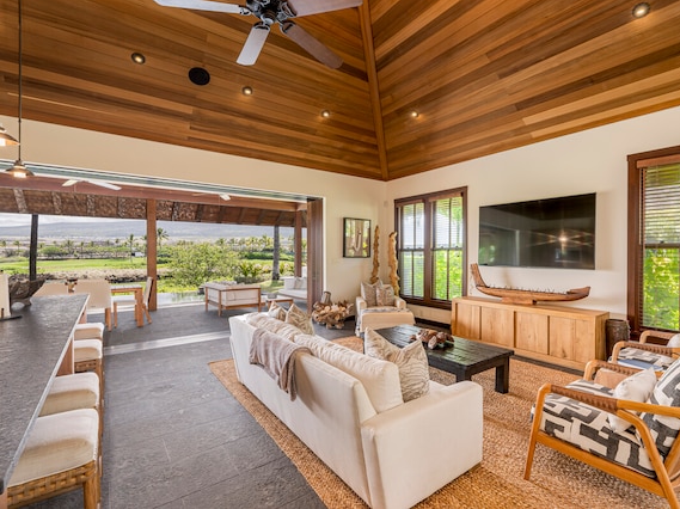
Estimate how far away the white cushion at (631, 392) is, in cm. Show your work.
Edge pixels: (652, 368), (611, 429)
Physical size ≈ 42.4 cm
Size in the image = √((652 − 611)² + (429 − 368)²) = 73 px
Focal length ≈ 330 px
Depth = focal length × physical size / size in the image = 330 × 42.4 / 73 = 191.7 cm
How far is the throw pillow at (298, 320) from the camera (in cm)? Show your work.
Edge pixels: (286, 314), (314, 331)
Physical size ≈ 29.8 cm
Size in the image = √((314 − 286)² + (331 − 314)²) = 33 px
Depth = focal length × physical size / size in the image = 330 × 29.8 / 33 = 298.0 cm
